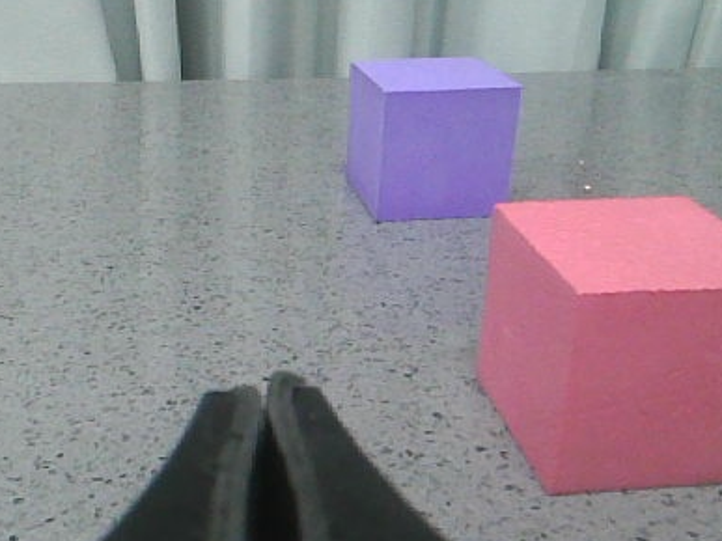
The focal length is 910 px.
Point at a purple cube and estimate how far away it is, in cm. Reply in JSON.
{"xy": [433, 135], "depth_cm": 39.3}
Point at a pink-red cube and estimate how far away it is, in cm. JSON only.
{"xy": [638, 338], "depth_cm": 22.2}
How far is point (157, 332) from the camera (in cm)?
31.5
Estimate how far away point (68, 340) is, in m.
0.31
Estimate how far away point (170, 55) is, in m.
0.64
